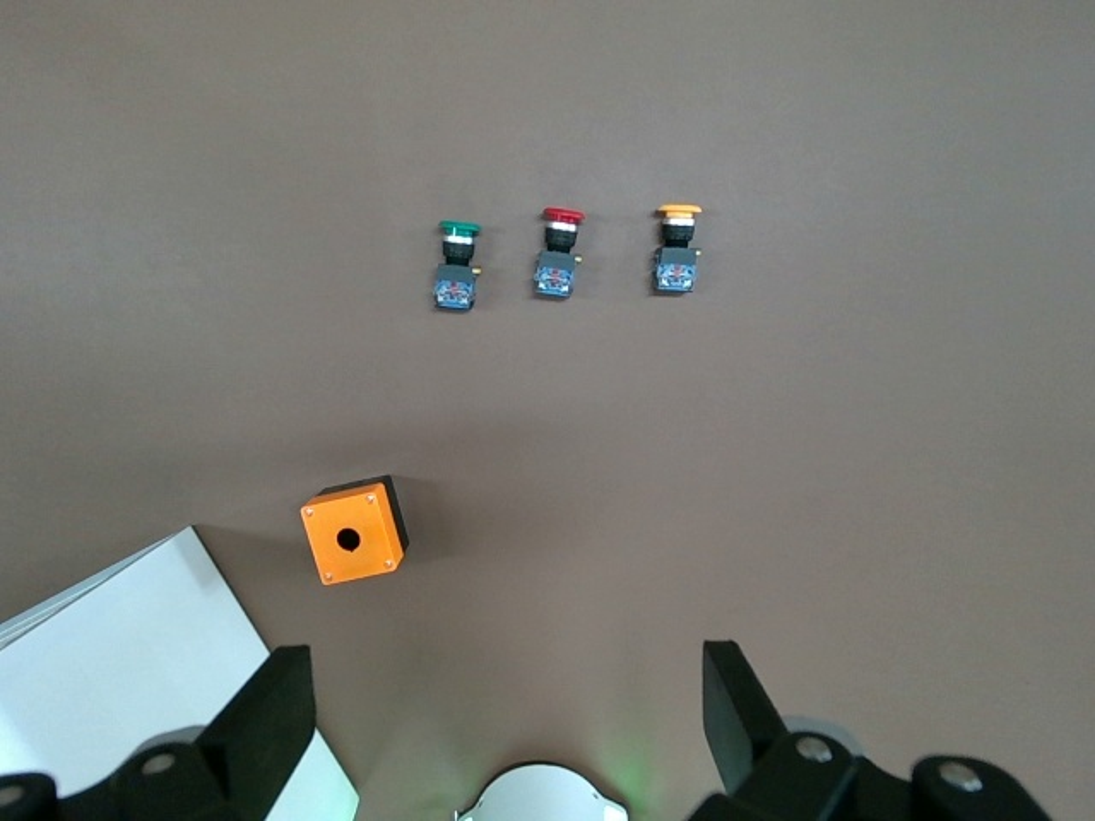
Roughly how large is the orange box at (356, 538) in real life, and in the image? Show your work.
Physical span ≈ 8.8 cm
Opposite edges: (343, 484), (366, 575)
Apparent span = √((366 - 343)² + (575 - 484)²) = 94 px
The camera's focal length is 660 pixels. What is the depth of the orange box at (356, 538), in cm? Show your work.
Depth = focal length · physical span / apparent span = 660 · 8.8 / 94 = 61.8 cm
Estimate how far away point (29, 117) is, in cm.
60.1
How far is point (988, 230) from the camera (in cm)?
61.7
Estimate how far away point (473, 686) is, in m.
0.699
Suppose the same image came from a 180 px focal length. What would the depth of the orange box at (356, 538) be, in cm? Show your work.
Depth = focal length · physical span / apparent span = 180 · 8.8 / 94 = 16.9 cm
